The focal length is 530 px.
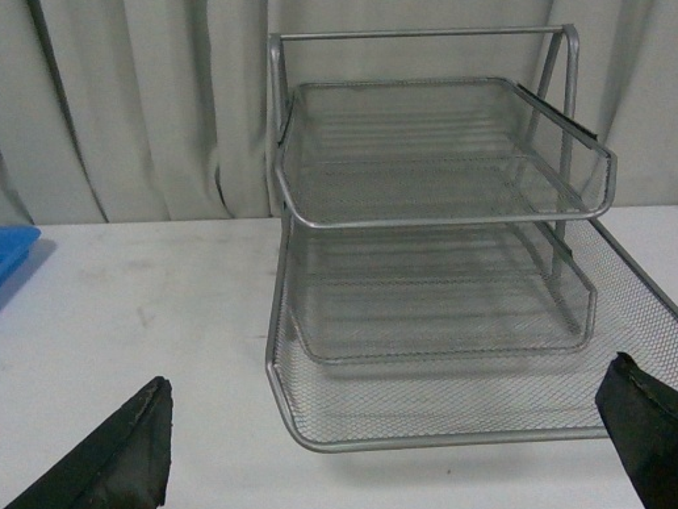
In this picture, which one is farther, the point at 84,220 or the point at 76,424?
the point at 84,220

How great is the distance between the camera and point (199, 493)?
1.190ft

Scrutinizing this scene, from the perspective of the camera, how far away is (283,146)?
426 mm

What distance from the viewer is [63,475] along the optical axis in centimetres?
7.1

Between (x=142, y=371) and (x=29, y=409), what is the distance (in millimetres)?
96

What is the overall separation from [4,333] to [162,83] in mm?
326

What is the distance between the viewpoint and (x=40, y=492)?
0.223ft

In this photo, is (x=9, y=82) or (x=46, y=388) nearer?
(x=46, y=388)

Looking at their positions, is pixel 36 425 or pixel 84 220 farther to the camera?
pixel 84 220

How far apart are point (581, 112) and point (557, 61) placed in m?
0.077

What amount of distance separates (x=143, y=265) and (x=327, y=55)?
1.084 ft

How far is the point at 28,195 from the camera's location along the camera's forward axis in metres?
0.665

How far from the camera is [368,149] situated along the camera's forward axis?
67.6 centimetres

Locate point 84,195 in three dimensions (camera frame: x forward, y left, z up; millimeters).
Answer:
(673, 333, 78)

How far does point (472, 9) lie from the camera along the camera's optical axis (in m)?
0.589

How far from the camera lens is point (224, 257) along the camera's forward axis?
63.7 cm

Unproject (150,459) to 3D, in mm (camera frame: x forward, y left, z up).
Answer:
(86, 32, -34)

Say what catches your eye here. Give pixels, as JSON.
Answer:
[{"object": "rack", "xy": [427, 203]}]
